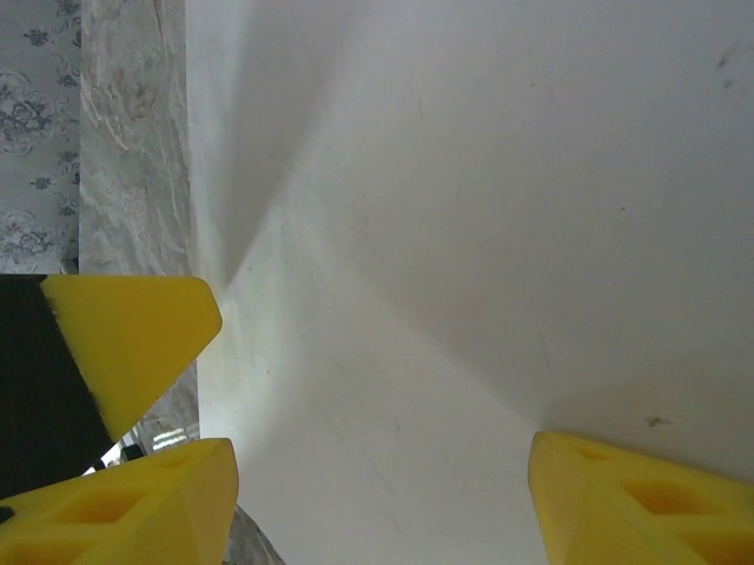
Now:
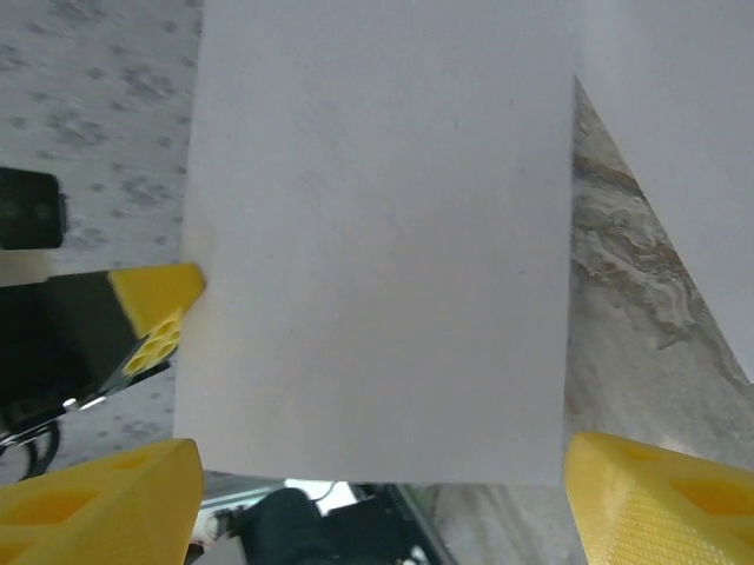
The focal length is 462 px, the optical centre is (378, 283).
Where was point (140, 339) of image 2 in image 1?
moved
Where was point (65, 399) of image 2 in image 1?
moved
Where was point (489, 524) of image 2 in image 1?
out of view
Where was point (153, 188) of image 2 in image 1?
out of view
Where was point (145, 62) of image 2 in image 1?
out of view
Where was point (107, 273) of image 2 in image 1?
moved
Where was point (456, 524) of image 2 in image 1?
out of view
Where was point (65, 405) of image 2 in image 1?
moved
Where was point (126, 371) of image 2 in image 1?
moved
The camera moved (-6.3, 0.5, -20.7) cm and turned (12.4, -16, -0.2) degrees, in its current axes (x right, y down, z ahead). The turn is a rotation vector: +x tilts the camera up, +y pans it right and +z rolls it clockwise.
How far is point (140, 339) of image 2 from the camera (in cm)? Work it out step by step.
Same point in image 1: it moved, so can't triangulate
Estimated depth ~ 21.2 cm
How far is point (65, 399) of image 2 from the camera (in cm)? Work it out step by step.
Same point in image 1: it moved, so can't triangulate
Estimated depth ~ 21.5 cm
